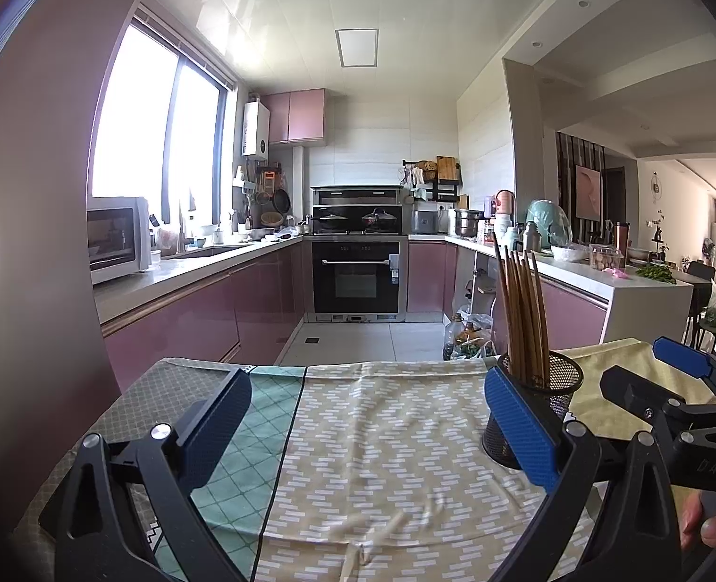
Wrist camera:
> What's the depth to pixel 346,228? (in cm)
261.7 cm
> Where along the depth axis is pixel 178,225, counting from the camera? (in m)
1.351 m
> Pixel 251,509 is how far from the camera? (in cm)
18.1 cm
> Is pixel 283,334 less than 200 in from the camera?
yep
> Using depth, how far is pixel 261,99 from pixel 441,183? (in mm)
2092 mm
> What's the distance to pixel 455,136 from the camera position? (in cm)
269.6 cm
